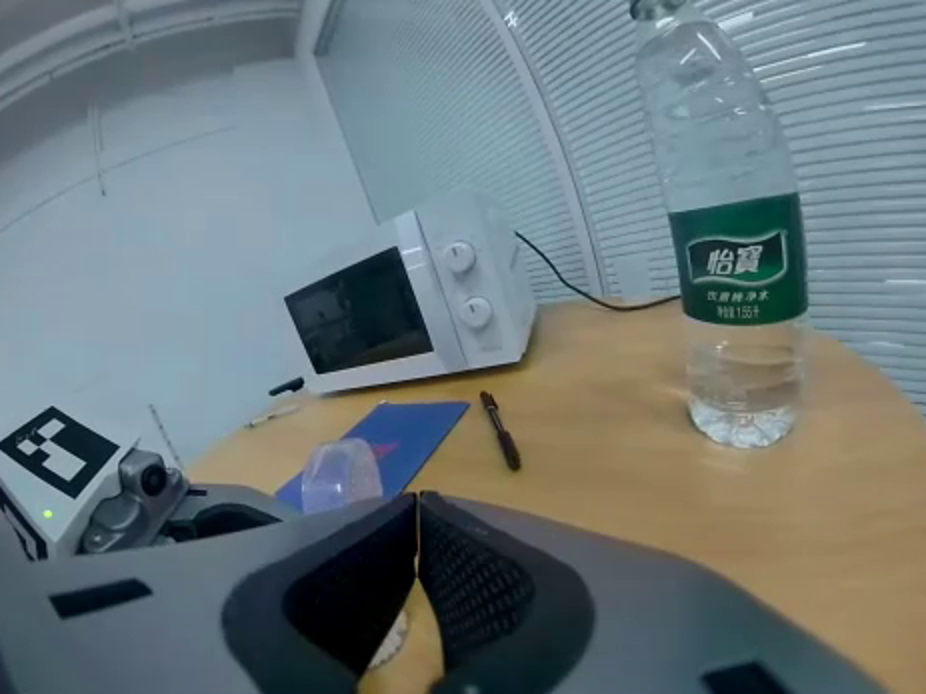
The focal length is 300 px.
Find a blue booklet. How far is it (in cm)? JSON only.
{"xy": [405, 435], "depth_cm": 34.9}
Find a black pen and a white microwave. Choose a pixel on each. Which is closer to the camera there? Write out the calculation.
Black pen: pixel (489, 403), depth ≈ 34.1 cm
White microwave: pixel (431, 295), depth ≈ 41.6 cm
Compare the depths: 34.1 < 41.6
Closer: black pen
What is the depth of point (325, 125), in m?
1.461
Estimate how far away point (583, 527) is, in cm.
15.8
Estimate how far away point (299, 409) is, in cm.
58.8
